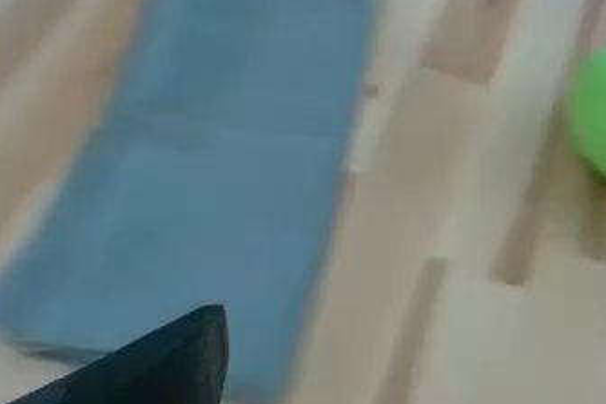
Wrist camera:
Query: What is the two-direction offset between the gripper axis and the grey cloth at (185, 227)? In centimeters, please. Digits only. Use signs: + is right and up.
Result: (-8.6, -3.0)
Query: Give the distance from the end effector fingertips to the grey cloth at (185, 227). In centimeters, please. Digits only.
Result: 16.3
